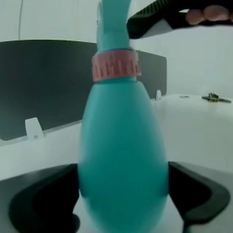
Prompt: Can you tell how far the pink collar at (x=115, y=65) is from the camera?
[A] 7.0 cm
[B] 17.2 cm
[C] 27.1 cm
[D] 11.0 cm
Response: A

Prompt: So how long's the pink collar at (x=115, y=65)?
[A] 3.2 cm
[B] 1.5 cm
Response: A

